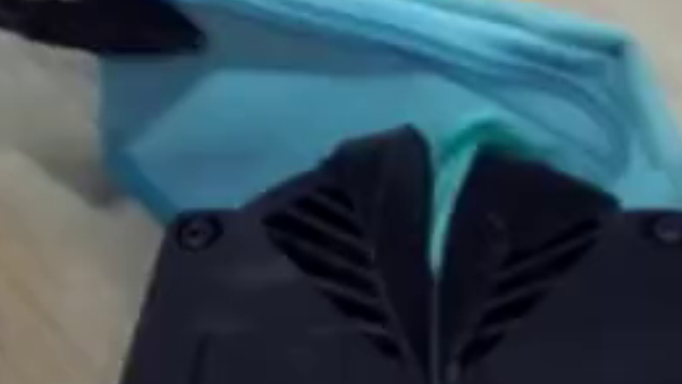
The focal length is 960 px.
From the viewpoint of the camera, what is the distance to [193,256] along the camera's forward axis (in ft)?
0.475

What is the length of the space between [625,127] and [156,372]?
125 millimetres

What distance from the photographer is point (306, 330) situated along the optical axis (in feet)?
0.426

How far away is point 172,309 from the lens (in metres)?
0.136

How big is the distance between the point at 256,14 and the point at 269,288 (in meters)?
0.100

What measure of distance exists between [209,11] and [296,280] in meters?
0.103

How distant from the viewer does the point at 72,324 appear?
279 mm

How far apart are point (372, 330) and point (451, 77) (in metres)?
0.096

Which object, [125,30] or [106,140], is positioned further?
[106,140]

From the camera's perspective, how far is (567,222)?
0.147m

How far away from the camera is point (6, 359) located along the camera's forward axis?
0.905 feet

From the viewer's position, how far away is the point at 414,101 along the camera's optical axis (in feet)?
0.717

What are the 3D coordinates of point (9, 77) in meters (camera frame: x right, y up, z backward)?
(-0.105, 0.037, -0.315)

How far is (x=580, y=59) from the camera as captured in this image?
0.672 ft

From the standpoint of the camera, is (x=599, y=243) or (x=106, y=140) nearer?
(x=599, y=243)

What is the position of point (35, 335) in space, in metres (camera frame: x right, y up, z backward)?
(-0.083, -0.038, -0.278)

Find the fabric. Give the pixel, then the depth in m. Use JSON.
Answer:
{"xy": [359, 74], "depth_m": 0.222}

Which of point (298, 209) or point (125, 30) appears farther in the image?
point (125, 30)
